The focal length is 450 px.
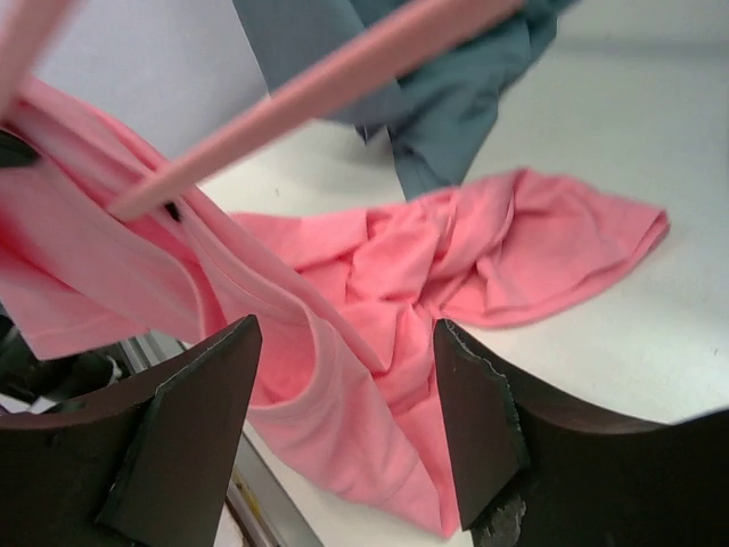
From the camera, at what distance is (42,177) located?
190mm

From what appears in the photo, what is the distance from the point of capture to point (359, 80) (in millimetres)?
122

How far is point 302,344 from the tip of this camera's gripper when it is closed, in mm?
91

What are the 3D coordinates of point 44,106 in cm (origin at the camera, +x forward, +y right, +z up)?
(16.5, -12.0, 6.5)

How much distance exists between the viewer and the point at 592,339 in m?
0.295

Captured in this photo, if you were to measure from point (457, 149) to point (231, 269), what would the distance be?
30.9cm

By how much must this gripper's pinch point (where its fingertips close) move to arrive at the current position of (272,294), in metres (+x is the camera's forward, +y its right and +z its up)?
(0.059, -0.037, 0.010)

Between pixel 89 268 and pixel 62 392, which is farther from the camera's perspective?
pixel 62 392

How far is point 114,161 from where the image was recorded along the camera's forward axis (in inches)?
7.06

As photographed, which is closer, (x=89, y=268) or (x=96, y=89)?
(x=89, y=268)

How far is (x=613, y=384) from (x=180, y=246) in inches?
10.32

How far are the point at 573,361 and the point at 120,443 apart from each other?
0.942ft

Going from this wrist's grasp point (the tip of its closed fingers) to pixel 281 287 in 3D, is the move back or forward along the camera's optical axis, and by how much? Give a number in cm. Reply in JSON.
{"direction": "forward", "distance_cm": 6.6}

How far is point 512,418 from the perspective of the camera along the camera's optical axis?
0.072 meters

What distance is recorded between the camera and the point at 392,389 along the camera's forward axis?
292mm

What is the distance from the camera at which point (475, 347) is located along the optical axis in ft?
0.379

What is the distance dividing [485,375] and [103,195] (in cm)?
18.2

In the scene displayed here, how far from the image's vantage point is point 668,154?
347mm

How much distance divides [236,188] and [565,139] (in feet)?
1.412

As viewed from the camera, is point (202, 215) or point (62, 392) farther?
point (62, 392)

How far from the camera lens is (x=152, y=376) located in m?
0.093

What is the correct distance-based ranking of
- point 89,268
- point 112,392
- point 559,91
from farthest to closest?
point 559,91, point 89,268, point 112,392

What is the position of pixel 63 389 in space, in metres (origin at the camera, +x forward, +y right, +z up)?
(0.445, -0.304, -0.110)

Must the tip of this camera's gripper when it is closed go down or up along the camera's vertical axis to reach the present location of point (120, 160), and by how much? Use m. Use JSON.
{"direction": "up", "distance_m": 0.065}

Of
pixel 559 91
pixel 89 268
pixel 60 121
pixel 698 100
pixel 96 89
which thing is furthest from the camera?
pixel 96 89

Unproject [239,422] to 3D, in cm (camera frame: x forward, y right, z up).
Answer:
(12.5, -3.5, -4.0)

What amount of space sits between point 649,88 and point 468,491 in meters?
0.433
